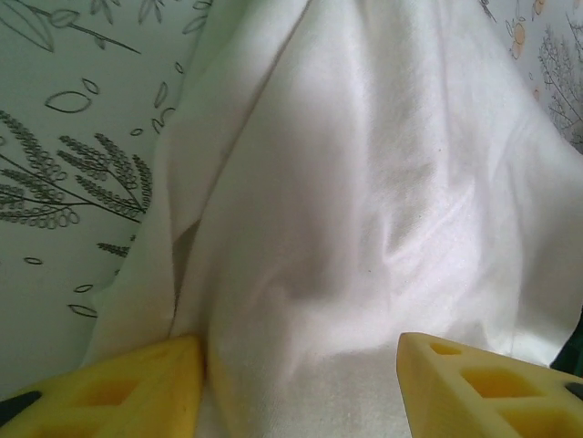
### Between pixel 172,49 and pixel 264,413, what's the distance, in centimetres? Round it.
11

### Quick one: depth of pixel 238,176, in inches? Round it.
4

